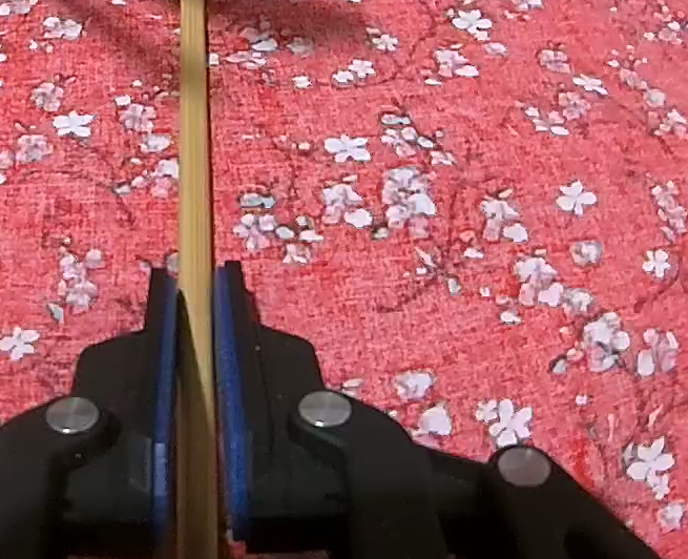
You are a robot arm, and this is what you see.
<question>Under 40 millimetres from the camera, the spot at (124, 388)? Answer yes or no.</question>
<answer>no</answer>
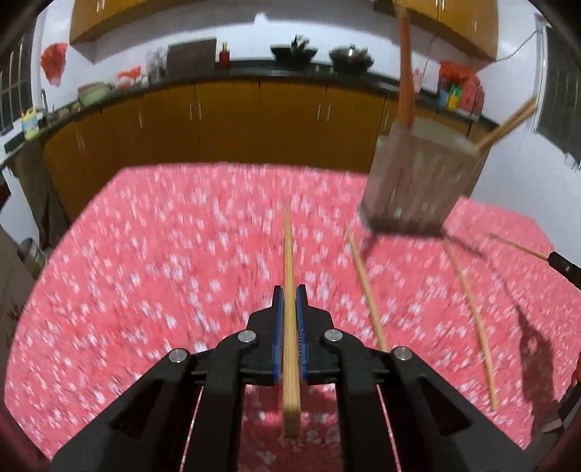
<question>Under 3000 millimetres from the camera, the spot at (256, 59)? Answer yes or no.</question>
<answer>yes</answer>
